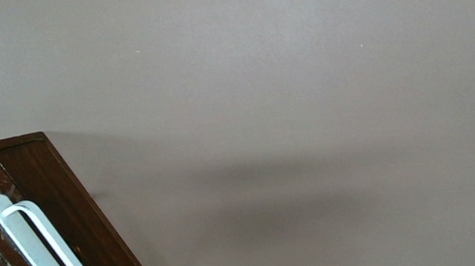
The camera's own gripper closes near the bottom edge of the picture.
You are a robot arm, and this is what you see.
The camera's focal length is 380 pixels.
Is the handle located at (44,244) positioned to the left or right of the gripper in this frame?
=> Left
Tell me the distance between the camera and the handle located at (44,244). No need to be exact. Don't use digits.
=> Forty-six centimetres
